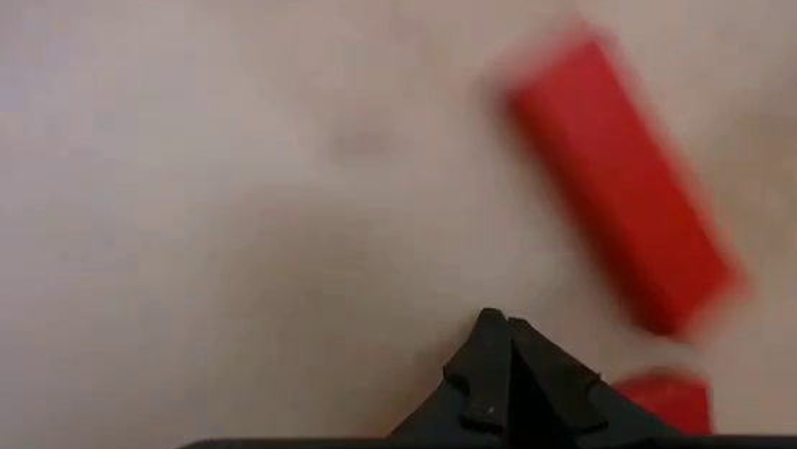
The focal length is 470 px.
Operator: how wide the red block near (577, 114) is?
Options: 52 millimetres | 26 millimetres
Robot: 26 millimetres
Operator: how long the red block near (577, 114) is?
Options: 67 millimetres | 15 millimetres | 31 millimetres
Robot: 67 millimetres
